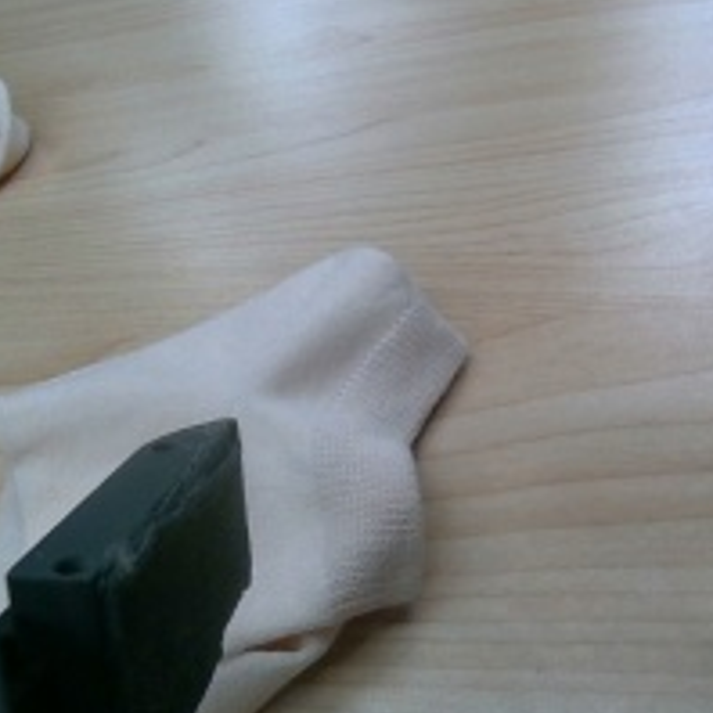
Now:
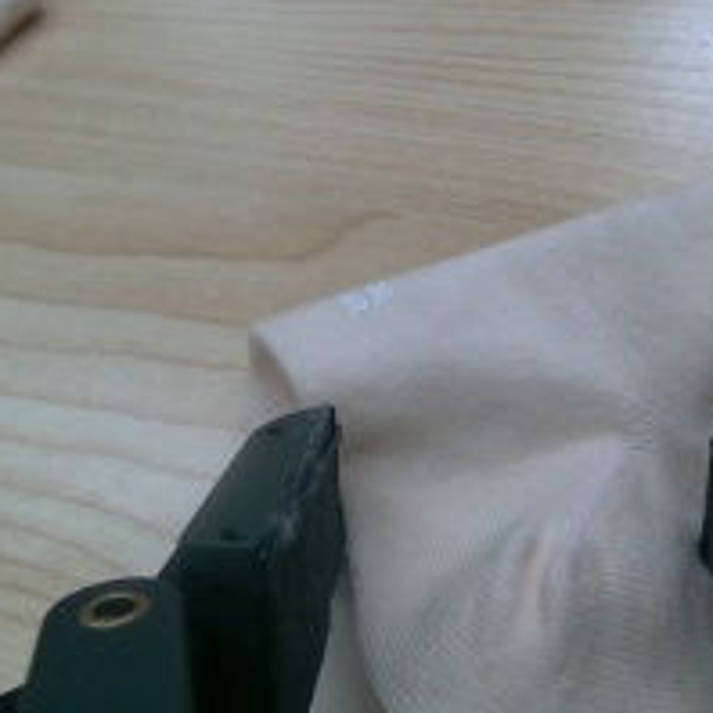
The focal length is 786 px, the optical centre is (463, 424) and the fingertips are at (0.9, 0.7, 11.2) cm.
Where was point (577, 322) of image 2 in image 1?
[210, 369]
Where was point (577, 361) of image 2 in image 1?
[207, 393]
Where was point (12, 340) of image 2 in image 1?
out of view
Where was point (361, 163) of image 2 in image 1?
[122, 309]
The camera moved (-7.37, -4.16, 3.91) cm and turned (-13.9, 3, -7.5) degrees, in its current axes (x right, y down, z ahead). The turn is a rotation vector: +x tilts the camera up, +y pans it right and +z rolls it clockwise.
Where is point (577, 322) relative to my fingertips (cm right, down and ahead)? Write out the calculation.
Same point in image 1: (210, 369)
Lens distortion: small
Corrected for the turn = (210, 369) rotated by (13.9, -3, 7.5) degrees = (172, 129)
Disparity in x = 172 - 577 = -405 px
Pixels from centre = 172 - 463 = -291 px
Depth = (focal length * move right - pixels from centre * move ahead) / disparity = (786 * (-7.37) - (-291) * 3.91) / (-405) = (-5792.82 - (-1137.81)) / (-405) = -4655.01 / (-405) = 11.5 cm
Right of the camera = (x - centre x) * depth / focal length = (577 - 463) * 11.5 / 786 = 1.7 cm
Down from the camera = (y - centre y) * depth / focal length = (322 - 424) * 11.5 / 786 = -1.5 cm
From the fingertips = (right, down, depth) - fingertips = (1.7, -1.5, 11.5) - (0.9, 0.7, 11.2) = (0.8, -2.2, 0.3) cm
Between the fingers? no
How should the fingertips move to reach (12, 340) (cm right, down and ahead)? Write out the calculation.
Same point in image 1: out of view, so can't triangulate
Estimated depth: about 13.8 cm
Right of the camera = (x - centre x) * depth / focal length = (12 - 463) * 13.8 / 786 = -7.9 cm
Down from the camera = (y - centre y) * depth / focal length = (340 - 424) * 13.8 / 786 = -1.5 cm
From the fingertips = (right, down, depth) - fingertips = (-7.9, -1.5, 13.8) - (0.9, 0.7, 11.2) = (-8.8, -2.2, 2.6) cm
Between the fingers? no
